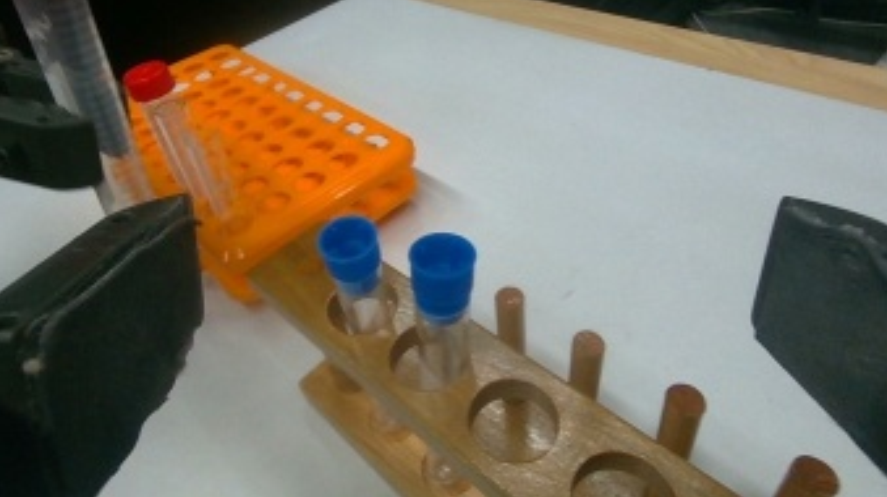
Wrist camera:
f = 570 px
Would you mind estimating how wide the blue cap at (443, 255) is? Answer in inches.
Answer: roughly 0.6 inches
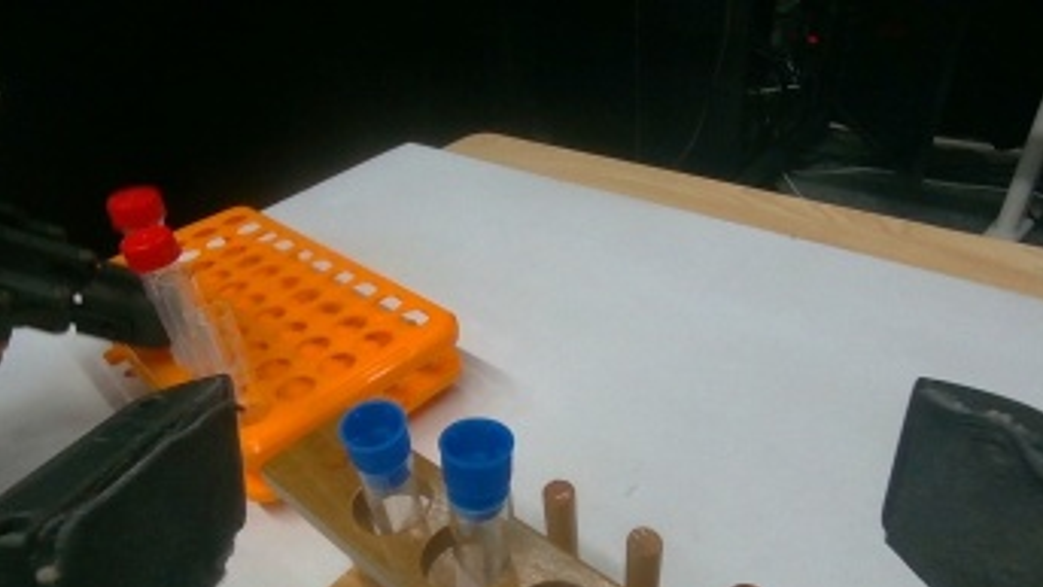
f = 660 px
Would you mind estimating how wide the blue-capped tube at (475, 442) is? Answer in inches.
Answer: roughly 0.5 inches
